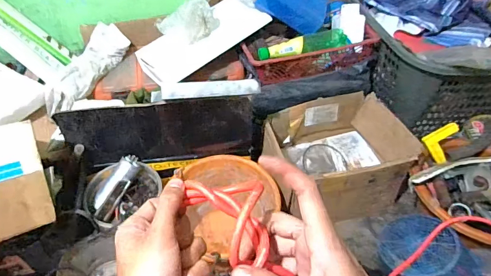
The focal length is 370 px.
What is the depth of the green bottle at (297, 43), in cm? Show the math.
Opposite edges: (256, 52), (346, 36)
Actual size ≈ 23.2 cm
Apparent size = √((346 − 256)² + (52 − 36)²) = 91 px
Depth = focal length × actual size ÷ apparent size = 370 × 23.2 ÷ 91 = 94.3 cm
